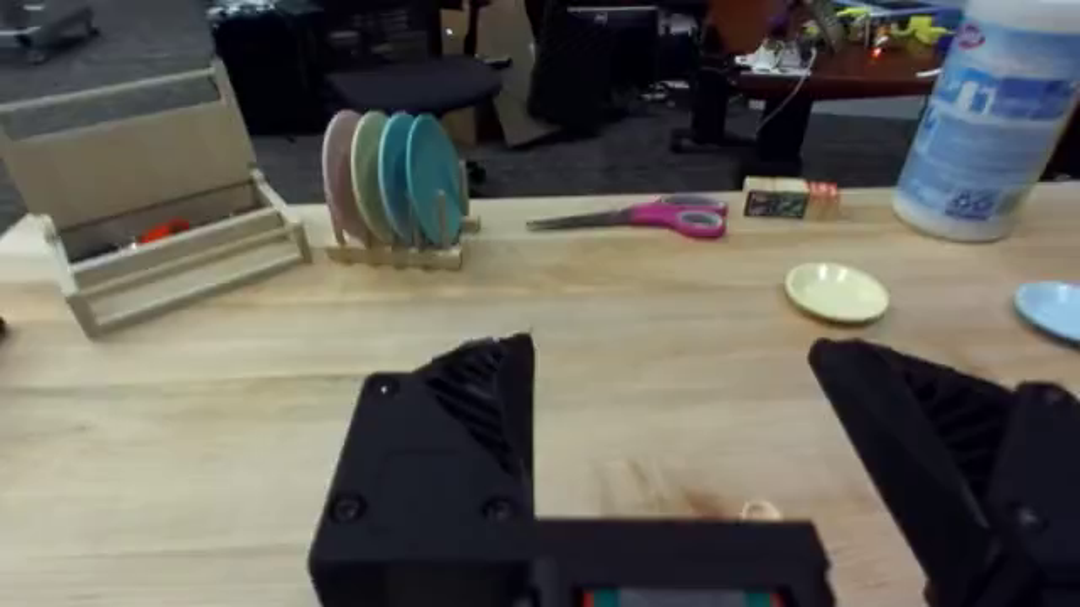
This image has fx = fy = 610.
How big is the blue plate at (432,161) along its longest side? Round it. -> approx. 4 inches
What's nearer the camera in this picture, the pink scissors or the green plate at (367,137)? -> the green plate
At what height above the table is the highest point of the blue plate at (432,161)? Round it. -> approx. 5 inches
